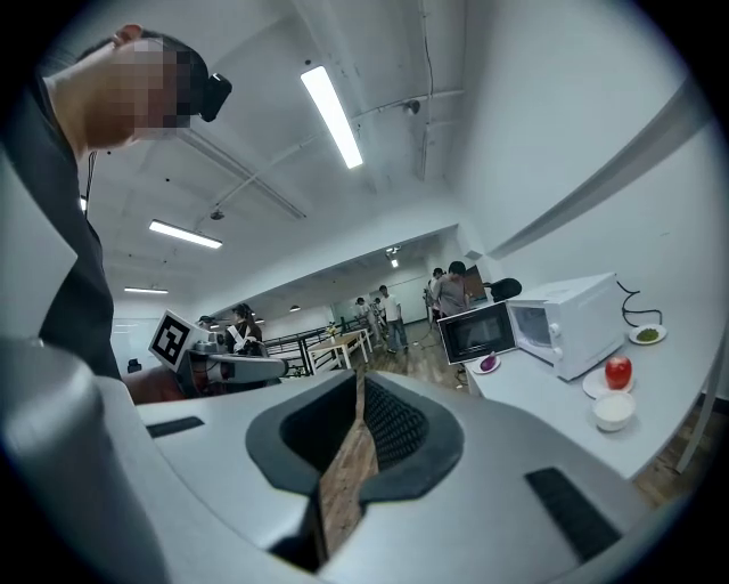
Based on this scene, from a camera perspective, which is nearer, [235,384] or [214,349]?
[235,384]

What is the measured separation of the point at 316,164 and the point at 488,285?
8.849 feet

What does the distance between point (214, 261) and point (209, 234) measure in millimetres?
1244

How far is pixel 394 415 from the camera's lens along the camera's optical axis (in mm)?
75

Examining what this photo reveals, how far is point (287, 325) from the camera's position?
464.7cm

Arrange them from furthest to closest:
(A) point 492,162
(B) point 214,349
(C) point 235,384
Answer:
(A) point 492,162
(B) point 214,349
(C) point 235,384

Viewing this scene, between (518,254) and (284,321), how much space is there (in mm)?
5353

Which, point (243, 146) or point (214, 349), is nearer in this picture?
point (214, 349)

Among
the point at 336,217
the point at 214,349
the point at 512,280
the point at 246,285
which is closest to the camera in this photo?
the point at 214,349

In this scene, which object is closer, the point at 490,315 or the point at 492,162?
the point at 490,315

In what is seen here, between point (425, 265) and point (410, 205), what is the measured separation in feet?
7.096

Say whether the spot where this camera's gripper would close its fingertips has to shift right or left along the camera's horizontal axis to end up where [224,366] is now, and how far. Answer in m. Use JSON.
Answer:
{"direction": "left", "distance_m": 0.162}

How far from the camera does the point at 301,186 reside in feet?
8.465

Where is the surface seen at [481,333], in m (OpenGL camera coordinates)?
(0.602, -0.223, -0.758)

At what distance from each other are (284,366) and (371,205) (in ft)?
10.865

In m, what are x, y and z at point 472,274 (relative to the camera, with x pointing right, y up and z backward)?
(2.262, 0.315, -3.197)

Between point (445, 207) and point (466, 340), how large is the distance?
276.5 centimetres

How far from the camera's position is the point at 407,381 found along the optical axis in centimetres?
9.0

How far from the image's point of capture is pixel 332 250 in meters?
3.190

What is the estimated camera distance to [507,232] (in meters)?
1.686

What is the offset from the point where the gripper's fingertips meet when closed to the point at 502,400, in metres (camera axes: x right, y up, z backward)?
(0.445, -0.295, -0.286)

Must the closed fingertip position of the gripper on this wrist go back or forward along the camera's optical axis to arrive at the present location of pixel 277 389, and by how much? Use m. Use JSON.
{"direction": "back", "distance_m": 0.035}

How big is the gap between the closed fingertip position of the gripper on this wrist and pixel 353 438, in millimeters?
1963

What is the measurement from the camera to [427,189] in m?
2.815

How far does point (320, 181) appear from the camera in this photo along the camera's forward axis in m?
2.621

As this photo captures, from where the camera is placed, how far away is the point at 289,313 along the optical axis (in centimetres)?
467.8

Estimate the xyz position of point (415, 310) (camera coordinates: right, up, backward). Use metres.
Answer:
(1.478, -0.596, -4.692)
